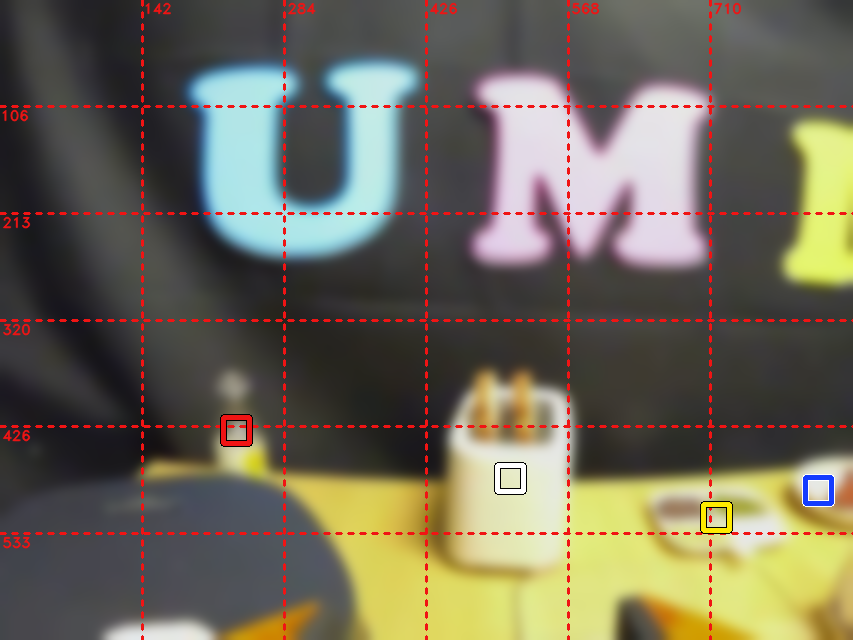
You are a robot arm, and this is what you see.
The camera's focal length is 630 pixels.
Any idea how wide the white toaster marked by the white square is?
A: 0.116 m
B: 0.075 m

A

